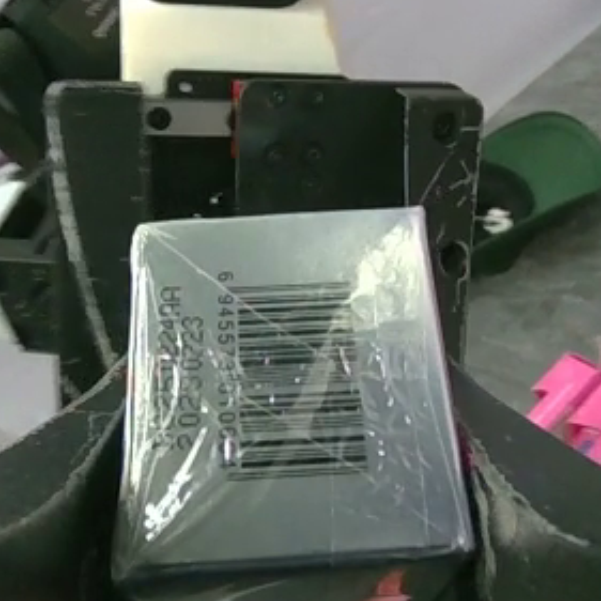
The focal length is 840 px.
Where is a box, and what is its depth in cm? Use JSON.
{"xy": [296, 503], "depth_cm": 9.0}
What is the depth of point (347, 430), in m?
0.094
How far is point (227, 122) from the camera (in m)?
0.208
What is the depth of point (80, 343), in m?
0.209
